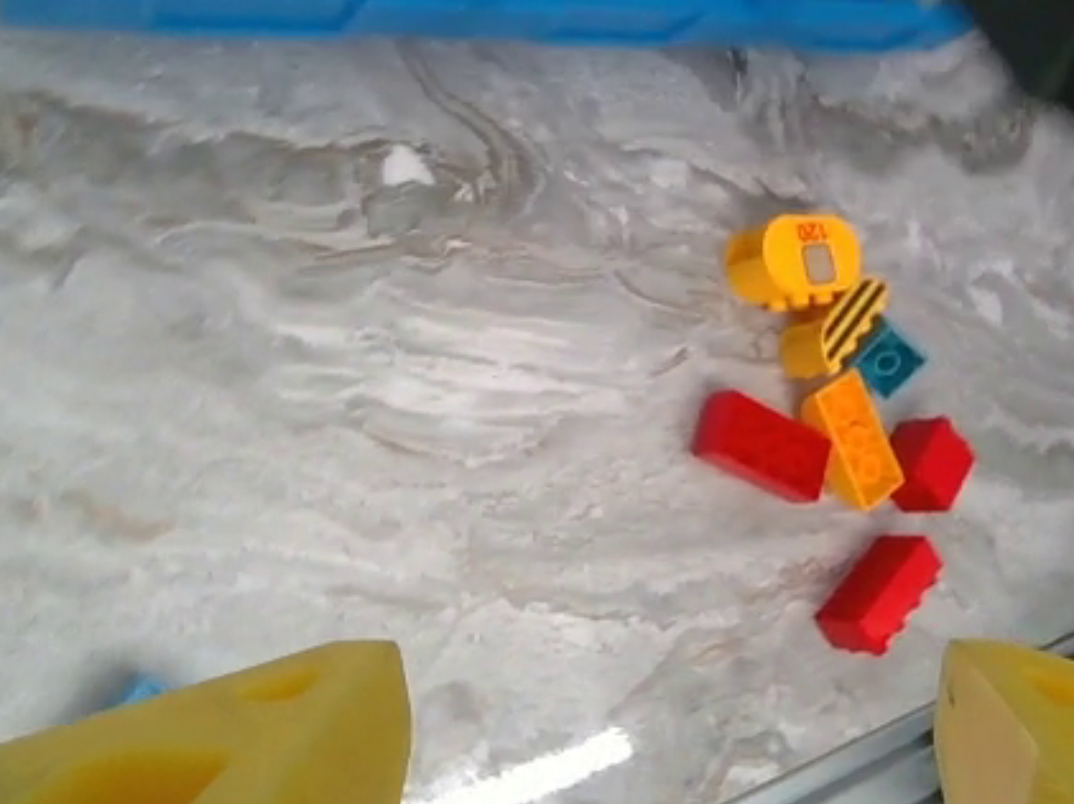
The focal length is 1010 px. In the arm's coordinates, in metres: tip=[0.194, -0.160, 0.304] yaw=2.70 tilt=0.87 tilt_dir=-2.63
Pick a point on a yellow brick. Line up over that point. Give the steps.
Yellow brick: at (794, 259)
Where the gripper would land: (174, 592)
Gap right in the picture ≈ 0.252 m
Gap up in the picture ≈ 0.149 m
Picture right, in the arm's axes = (cos(yaw), sin(yaw)) = (cos(2.70), sin(2.70)) = (-0.904, 0.427)
Picture up, in the arm's axes = (-sin(yaw), cos(yaw)) = (-0.427, -0.904)
Move = gap right * picture right + gap up * picture up = 0.252 * (-0.904, 0.427) + 0.149 * (-0.427, -0.904) = (-0.291, -0.027) m
Target = tip + move = (0.194, -0.160) + (-0.291, -0.027) = (-0.097, -0.187) m
Distance to move = sqrt((-0.291)^2 + (-0.027)^2) = 0.292 m
Lined up before moving (within 0.02 m)? 0.292 >= 0.02, so no
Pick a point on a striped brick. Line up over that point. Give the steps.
Striped brick: at (855, 317)
Where the gripper would land: (174, 592)
Gap right in the picture ≈ 0.292 m
Gap up in the picture ≈ 0.126 m
Picture right, in the arm's axes = (cos(yaw), sin(yaw)) = (cos(2.70), sin(2.70)) = (-0.904, 0.427)
Picture up, in the arm's axes = (-sin(yaw), cos(yaw)) = (-0.427, -0.904)
Move = gap right * picture right + gap up * picture up = 0.292 * (-0.904, 0.427) + 0.126 * (-0.427, -0.904) = (-0.318, 0.011) m
Target = tip + move = (0.194, -0.160) + (-0.318, 0.011) = (-0.124, -0.149) m
Distance to move = sqrt((-0.318)^2 + 0.011^2) = 0.318 m
Lined up before moving (within 0.02 m)? 0.318 >= 0.02, so no
